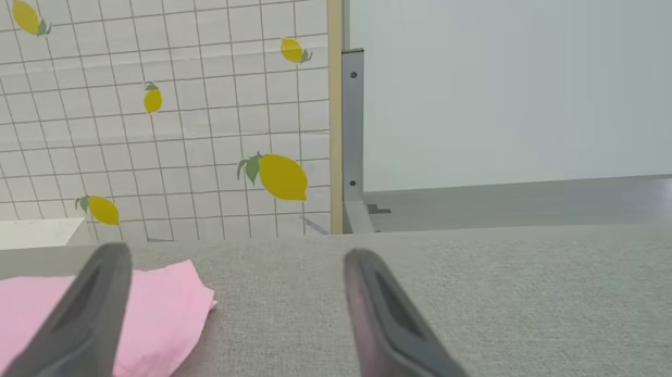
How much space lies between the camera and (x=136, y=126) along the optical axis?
86.2 centimetres

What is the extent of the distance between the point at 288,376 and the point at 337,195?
66.8cm

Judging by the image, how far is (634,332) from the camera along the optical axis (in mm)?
326

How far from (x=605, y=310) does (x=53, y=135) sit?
83.0 cm

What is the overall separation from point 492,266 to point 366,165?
73.2 cm

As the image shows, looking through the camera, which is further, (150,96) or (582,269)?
(150,96)

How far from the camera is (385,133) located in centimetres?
108.4

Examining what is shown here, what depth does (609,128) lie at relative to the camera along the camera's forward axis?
112.0 cm

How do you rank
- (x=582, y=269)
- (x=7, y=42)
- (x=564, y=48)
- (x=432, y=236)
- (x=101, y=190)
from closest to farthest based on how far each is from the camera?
1. (x=582, y=269)
2. (x=432, y=236)
3. (x=7, y=42)
4. (x=101, y=190)
5. (x=564, y=48)

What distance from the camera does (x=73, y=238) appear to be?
87.2 centimetres

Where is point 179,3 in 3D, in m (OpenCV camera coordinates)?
(-0.232, -0.280, 0.792)

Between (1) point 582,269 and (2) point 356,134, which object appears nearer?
(1) point 582,269

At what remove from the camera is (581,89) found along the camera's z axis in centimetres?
108.2

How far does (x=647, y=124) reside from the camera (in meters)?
1.12

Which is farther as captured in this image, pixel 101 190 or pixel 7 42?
pixel 101 190

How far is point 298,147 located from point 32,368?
0.84 meters

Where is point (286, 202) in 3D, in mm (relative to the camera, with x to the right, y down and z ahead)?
(-85, 25, 944)

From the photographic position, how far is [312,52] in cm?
84.1

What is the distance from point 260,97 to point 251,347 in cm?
61.3

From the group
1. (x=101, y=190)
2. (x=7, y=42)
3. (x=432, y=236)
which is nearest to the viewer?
(x=432, y=236)

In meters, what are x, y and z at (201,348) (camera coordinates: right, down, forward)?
(-0.076, 0.093, 0.300)

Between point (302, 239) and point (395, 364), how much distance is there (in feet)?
1.13

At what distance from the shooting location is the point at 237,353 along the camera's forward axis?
0.969ft
